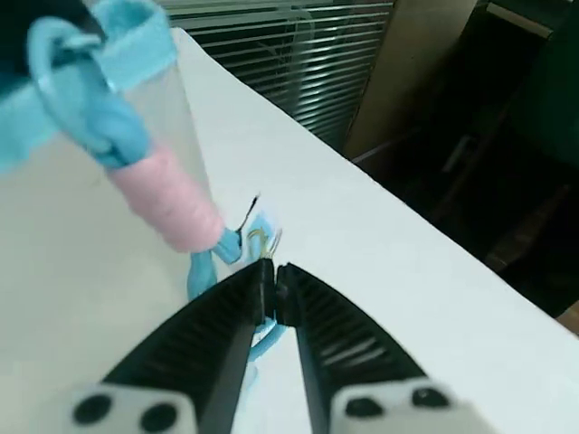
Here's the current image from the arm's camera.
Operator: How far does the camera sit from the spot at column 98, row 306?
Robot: I'd estimate 11.2 inches.
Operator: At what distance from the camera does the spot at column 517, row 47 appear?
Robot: It's 49.4 inches away.
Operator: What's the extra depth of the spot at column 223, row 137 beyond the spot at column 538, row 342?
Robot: The gap is 3.3 inches.
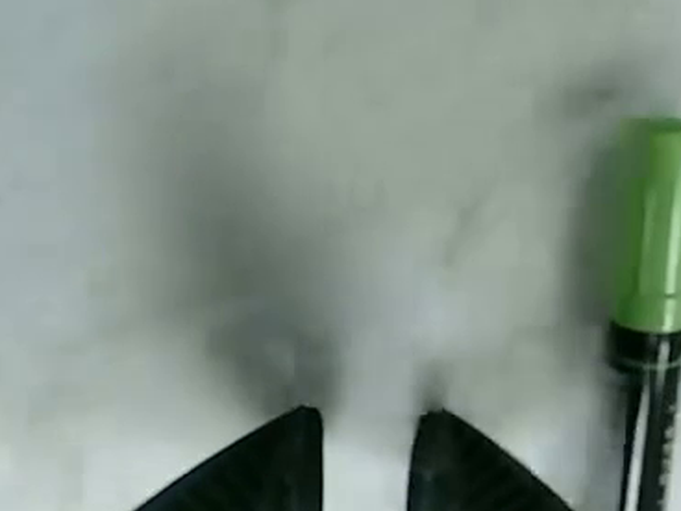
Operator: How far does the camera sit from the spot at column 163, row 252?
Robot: I'd estimate 4.6 inches.
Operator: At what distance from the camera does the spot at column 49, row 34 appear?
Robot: It's 4.3 inches away.
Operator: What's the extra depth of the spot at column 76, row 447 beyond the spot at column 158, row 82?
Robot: The gap is 0.8 inches.
